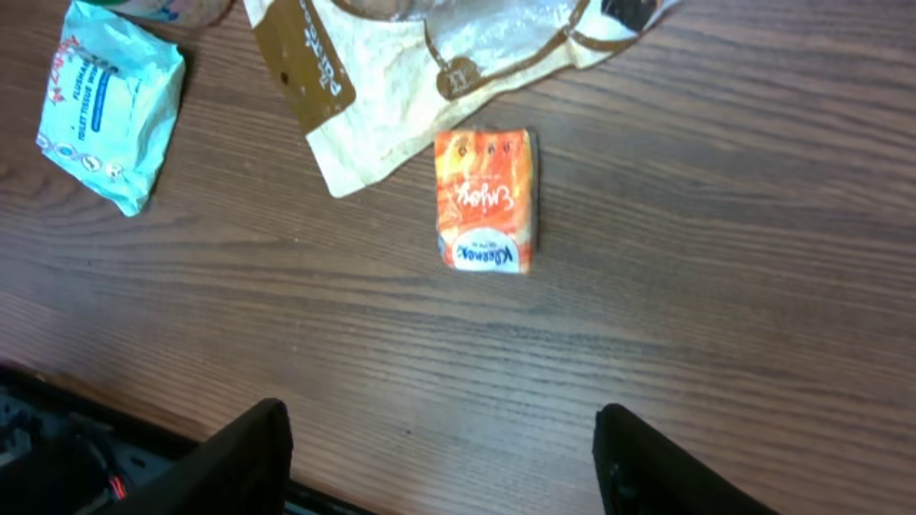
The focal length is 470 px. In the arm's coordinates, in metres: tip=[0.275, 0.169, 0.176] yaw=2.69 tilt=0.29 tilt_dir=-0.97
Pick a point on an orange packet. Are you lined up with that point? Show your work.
Orange packet: at (484, 159)
Going straight down, the gripper lands at: (533, 239)
Error right in the image ≈ -0.026 m
Error up in the image ≈ 0.041 m
Image right, in the arm's axes = (cos(yaw), sin(yaw)) = (cos(2.69), sin(2.69)) = (-0.900, 0.436)
Image up, in the arm's axes = (-sin(yaw), cos(yaw)) = (-0.436, -0.900)
Move = error right × image right + error up × image up = -0.026 × (-0.900, 0.436) + 0.041 × (-0.436, -0.900) = (0.006, -0.048) m
Goal = tip + move = (0.275, 0.169) + (0.006, -0.048) = (0.281, 0.121) m
Length of the move = √(0.006² + (-0.048)²) = 0.048 m
Lined up (within 0.02 m)? 0.048 ≥ 0.02, so no
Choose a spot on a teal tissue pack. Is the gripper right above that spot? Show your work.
Teal tissue pack: at (109, 113)
Going straight down, the gripper lands at: (533, 239)
Error right in the image ≈ -0.268 m
Error up in the image ≈ 0.065 m
Image right, in the arm's axes = (cos(yaw), sin(yaw)) = (cos(2.69), sin(2.69)) = (-0.900, 0.436)
Image up, in the arm's axes = (-sin(yaw), cos(yaw)) = (-0.436, -0.900)
Move = error right × image right + error up × image up = -0.268 × (-0.900, 0.436) + 0.065 × (-0.436, -0.900) = (0.213, -0.175) m
Goal = tip + move = (0.275, 0.169) + (0.213, -0.175) = (0.488, -0.006) m
Length of the move = √(0.213² + (-0.175)²) = 0.276 m
Lined up (within 0.02 m)? 0.276 ≥ 0.02, so no
